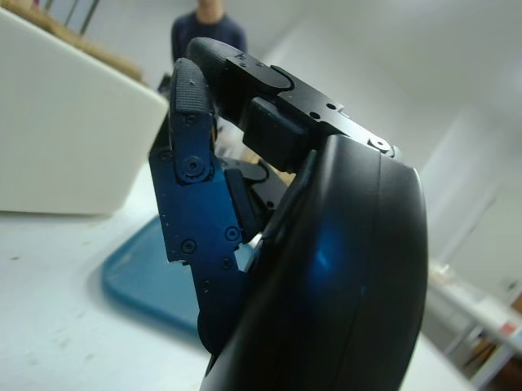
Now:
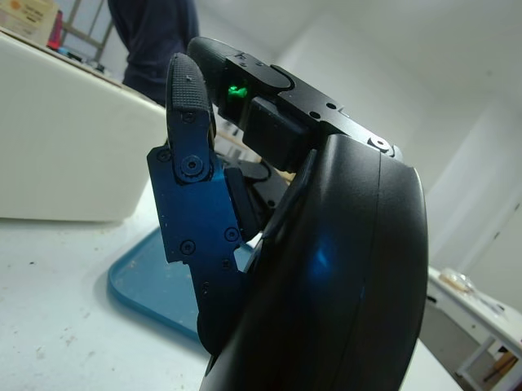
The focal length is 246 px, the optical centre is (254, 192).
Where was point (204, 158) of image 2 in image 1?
on the gripper
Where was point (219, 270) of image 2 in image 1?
on the gripper
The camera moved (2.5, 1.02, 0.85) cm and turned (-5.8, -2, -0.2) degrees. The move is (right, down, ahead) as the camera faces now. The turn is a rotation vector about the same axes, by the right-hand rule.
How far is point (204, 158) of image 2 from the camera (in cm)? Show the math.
In image 1: it moves with the camera, so can't triangulate
Estimated depth ≈ 7.6 cm
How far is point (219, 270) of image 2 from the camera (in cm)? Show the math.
In image 1: it moves with the camera, so can't triangulate
Estimated depth ≈ 7.4 cm
